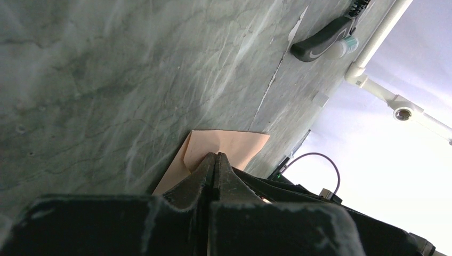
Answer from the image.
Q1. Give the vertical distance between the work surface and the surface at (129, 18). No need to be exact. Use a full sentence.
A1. Measured up from the work surface, the surface at (129, 18) is at 0 centimetres.

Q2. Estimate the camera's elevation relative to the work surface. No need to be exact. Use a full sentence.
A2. The camera is 5 centimetres above the work surface.

